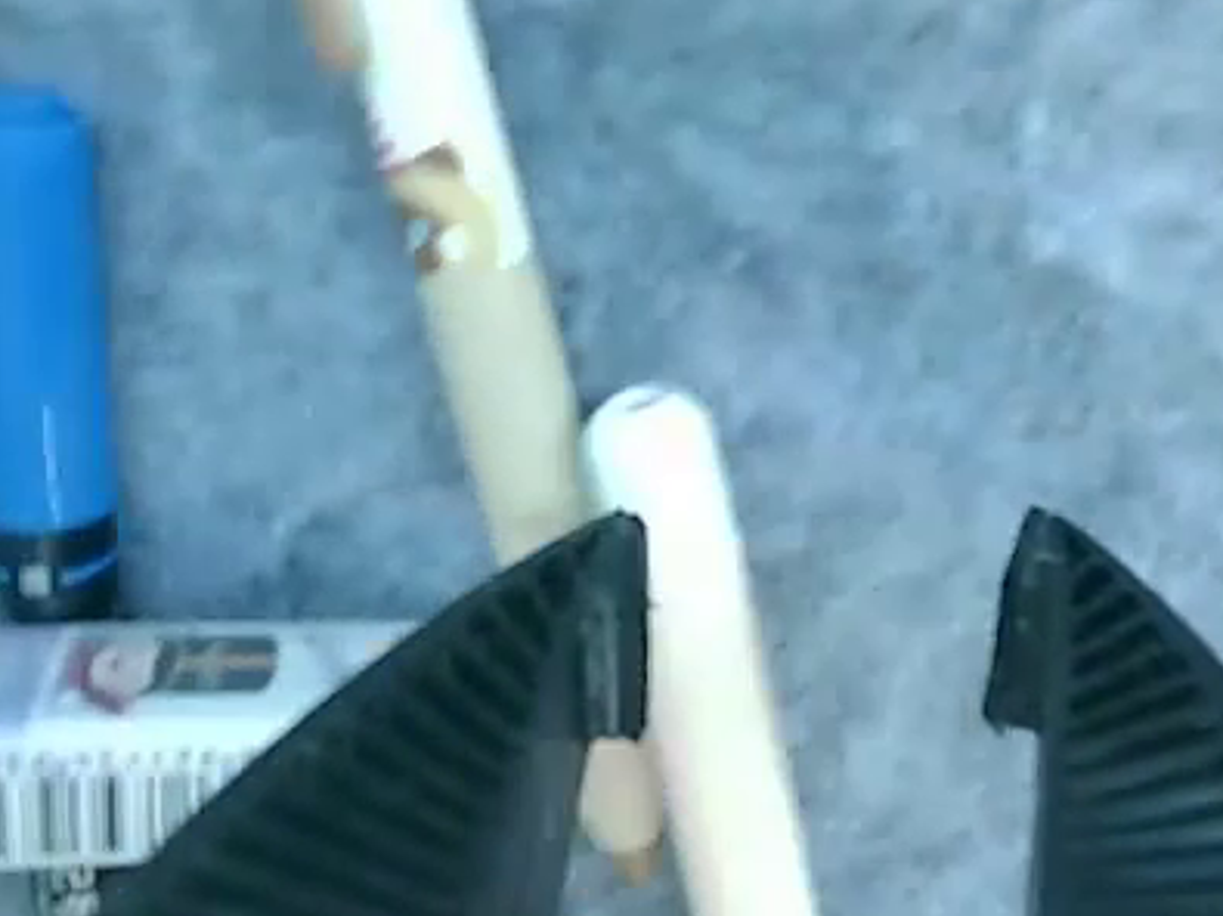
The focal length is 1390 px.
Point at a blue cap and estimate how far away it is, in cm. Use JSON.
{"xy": [20, 341], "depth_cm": 12.4}
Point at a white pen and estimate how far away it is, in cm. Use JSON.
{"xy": [707, 700], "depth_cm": 13.0}
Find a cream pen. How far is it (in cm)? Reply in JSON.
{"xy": [388, 51], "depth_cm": 11.4}
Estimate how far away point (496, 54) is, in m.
0.12
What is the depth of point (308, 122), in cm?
12.5
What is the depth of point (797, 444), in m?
0.13
